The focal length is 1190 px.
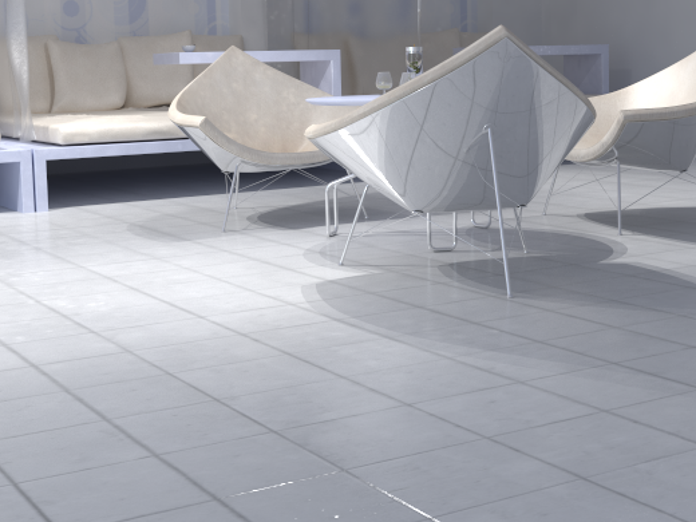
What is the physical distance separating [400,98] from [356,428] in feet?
4.52

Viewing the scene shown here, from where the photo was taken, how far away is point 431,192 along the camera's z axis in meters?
3.53

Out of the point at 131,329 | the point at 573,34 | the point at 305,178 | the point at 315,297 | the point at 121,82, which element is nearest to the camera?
the point at 131,329

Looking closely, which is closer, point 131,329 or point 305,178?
point 131,329

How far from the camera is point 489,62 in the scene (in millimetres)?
3257

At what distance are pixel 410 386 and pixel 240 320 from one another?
0.79 m

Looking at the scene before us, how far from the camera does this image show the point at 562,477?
6.29 ft

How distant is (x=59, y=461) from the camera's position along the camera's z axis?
2058 millimetres

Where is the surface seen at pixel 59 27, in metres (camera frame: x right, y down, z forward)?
(-1.91, -1.54, 7.76)

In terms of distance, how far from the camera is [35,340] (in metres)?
2.96

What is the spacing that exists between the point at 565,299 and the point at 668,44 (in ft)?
18.5

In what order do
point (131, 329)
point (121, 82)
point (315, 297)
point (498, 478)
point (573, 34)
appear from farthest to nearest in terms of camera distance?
point (573, 34) → point (121, 82) → point (315, 297) → point (131, 329) → point (498, 478)

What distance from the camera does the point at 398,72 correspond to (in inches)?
269

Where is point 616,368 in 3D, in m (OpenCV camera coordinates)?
(0.57, 0.23, 2.56)

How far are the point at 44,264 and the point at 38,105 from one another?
140 inches

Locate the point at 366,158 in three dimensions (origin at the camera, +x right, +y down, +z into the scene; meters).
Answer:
(0.05, -0.30, 3.51)

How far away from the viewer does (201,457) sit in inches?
81.0

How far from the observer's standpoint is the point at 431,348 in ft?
9.10

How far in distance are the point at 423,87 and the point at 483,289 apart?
617 millimetres

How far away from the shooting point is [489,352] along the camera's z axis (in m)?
2.72

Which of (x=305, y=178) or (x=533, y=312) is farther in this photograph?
(x=305, y=178)

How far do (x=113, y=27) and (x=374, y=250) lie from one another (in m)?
4.38
